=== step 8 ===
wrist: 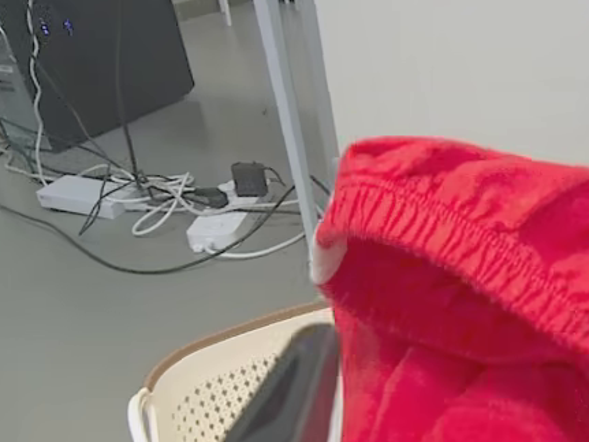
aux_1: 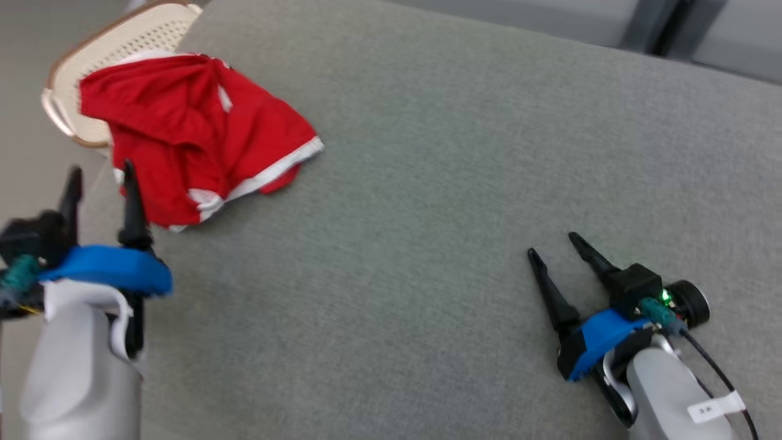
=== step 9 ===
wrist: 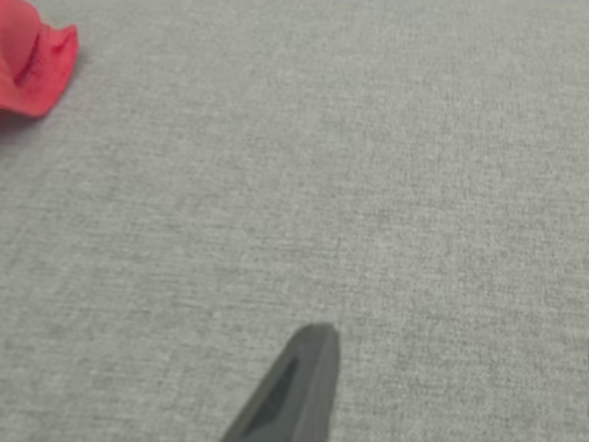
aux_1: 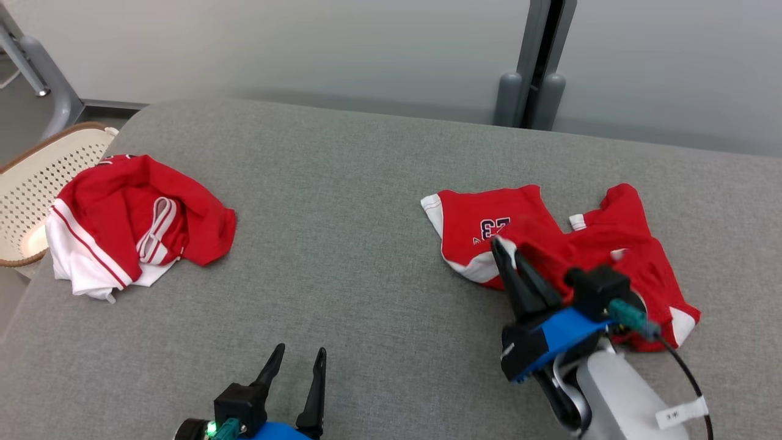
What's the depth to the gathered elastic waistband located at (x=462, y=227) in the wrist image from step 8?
The estimated depth of the gathered elastic waistband located at (x=462, y=227) in the wrist image from step 8 from the camera is 18.4 cm.
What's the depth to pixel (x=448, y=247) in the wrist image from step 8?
Pixel (x=448, y=247) in the wrist image from step 8 is at a depth of 18.2 cm.
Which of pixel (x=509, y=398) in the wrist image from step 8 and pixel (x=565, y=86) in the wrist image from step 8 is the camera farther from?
Between pixel (x=509, y=398) in the wrist image from step 8 and pixel (x=565, y=86) in the wrist image from step 8, the more distant from the lens is pixel (x=565, y=86) in the wrist image from step 8.
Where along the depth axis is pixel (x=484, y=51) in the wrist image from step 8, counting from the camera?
Pixel (x=484, y=51) in the wrist image from step 8 has a depth from the camera of 74.1 cm.
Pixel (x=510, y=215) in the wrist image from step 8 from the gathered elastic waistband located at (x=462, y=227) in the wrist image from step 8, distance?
Measured point to point, pixel (x=510, y=215) in the wrist image from step 8 and the gathered elastic waistband located at (x=462, y=227) in the wrist image from step 8 are 1.5 cm apart.
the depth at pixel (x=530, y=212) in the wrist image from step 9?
The depth of pixel (x=530, y=212) in the wrist image from step 9 is 19.3 cm.
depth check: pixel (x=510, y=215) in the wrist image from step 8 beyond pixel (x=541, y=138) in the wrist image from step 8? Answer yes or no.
No
